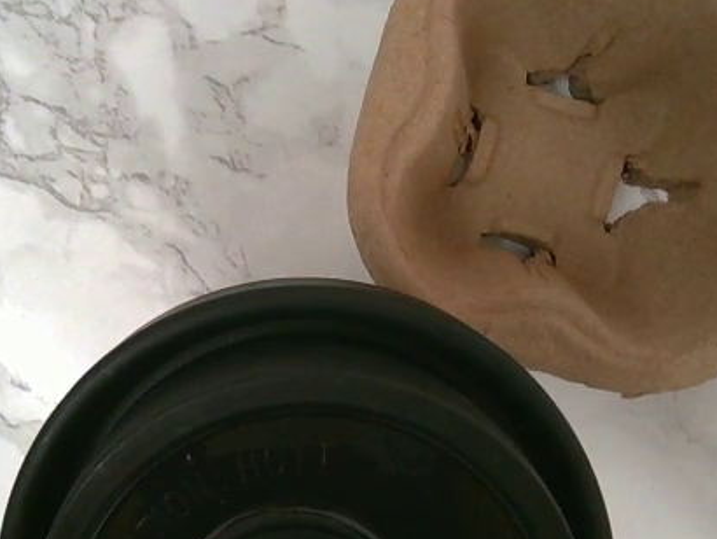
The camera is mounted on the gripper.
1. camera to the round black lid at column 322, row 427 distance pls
8 cm or so.
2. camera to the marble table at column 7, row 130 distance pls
21 cm or so.
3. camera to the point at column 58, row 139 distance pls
21 cm or so.
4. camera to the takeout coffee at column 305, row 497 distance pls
8 cm or so.
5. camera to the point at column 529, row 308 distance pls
16 cm or so.
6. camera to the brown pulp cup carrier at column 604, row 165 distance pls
20 cm or so.
